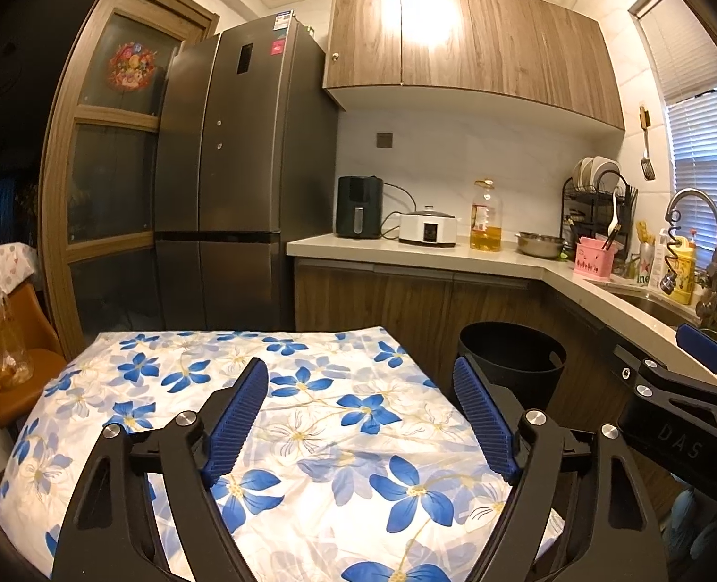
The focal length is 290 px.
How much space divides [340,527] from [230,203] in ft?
3.459

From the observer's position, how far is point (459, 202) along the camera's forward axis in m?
1.426

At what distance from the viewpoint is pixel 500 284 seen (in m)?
0.960

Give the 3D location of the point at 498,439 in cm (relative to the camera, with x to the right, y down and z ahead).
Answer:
(4.3, 4.6, 7.2)

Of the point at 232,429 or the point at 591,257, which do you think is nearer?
the point at 232,429

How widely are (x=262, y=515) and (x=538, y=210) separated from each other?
1.703 meters

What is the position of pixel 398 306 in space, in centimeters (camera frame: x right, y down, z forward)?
(15.0, 5.9, 106.8)

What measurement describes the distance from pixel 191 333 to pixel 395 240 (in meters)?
0.993

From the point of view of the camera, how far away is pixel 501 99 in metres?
0.983

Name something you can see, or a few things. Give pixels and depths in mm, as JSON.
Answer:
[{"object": "cloth", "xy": [317, 440], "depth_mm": 333}]

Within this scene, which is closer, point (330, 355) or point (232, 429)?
point (232, 429)

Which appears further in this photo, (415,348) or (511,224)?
(511,224)

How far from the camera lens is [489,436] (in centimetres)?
7.9

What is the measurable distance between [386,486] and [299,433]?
13.5 centimetres

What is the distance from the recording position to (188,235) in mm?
1065

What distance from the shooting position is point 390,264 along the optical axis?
103.8 centimetres

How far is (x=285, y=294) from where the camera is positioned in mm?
1130

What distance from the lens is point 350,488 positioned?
0.878ft
